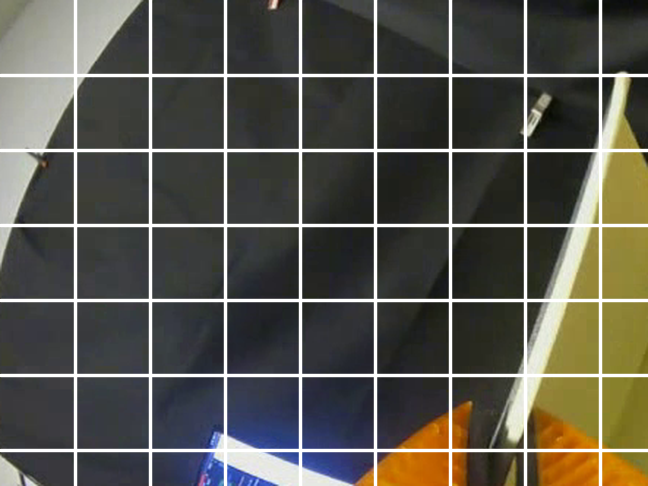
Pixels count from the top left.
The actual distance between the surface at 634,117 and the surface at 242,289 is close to 97.0 cm.
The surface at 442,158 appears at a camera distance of 98.8 cm.
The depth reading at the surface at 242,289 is 109.0 cm.
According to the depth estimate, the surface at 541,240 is 91.5 cm from the camera.
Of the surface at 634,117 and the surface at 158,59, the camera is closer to the surface at 634,117.
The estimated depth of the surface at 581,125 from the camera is 90.2 cm.
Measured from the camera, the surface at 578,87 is 85.5 cm away.
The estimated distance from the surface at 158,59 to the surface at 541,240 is 115.6 cm.
